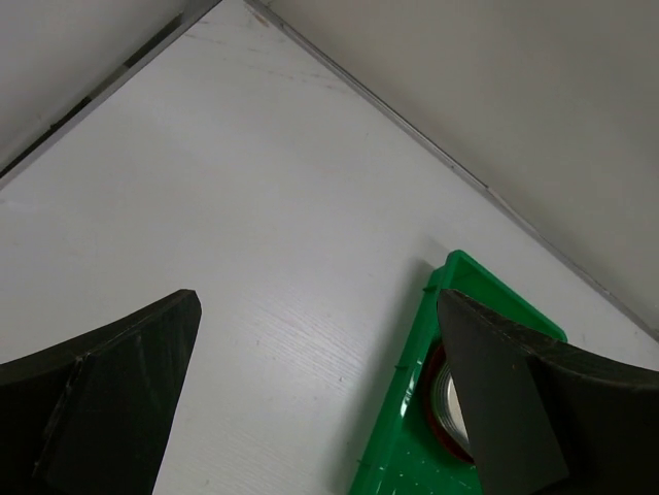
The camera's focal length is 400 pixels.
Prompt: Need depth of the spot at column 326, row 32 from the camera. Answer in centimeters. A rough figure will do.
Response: 64 centimeters

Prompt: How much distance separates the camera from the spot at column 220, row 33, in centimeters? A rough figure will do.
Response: 58 centimeters

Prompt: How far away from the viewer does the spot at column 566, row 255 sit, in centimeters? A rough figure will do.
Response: 79 centimeters

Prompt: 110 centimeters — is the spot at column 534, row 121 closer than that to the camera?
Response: yep

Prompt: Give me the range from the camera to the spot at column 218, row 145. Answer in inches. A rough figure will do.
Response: 20 inches

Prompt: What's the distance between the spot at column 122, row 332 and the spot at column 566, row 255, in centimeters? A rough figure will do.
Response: 86 centimeters

